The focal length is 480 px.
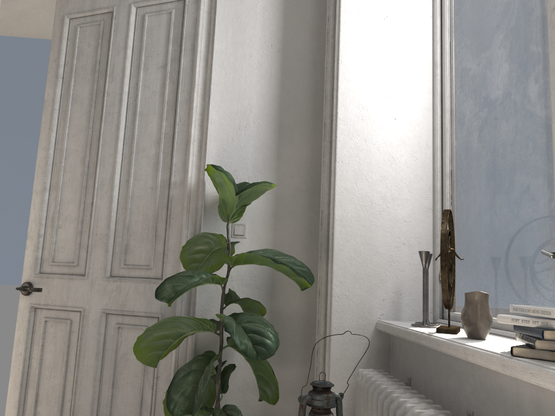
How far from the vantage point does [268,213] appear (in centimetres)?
252

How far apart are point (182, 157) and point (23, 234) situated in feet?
141

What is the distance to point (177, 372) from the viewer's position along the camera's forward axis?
1.91 meters

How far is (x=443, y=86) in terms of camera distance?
225 cm

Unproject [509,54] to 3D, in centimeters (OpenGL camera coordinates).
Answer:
(83, 56, -172)

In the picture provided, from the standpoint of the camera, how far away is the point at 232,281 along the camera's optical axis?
2457mm

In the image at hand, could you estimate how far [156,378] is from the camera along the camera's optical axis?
240cm

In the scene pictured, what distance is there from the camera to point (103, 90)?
2.82m

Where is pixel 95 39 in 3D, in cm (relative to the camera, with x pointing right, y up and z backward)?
(-110, 105, -291)

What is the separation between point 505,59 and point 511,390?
1169 millimetres

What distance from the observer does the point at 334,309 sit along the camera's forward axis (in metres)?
2.11

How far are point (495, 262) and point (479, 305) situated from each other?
0.38 metres

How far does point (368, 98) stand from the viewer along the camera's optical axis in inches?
89.2

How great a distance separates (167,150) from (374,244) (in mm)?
1229

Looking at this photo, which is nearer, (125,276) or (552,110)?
(552,110)

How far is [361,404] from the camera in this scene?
73.4 inches

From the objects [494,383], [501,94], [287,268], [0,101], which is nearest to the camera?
[494,383]

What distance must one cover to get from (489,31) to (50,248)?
2.50 m

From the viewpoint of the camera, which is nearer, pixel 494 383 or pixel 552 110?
pixel 494 383

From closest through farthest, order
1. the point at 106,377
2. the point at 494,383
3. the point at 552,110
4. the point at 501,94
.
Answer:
the point at 494,383 → the point at 552,110 → the point at 501,94 → the point at 106,377

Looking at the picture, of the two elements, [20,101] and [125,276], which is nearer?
[125,276]

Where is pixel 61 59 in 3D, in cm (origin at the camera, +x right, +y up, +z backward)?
(-133, 94, -295)

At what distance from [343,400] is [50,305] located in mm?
1698
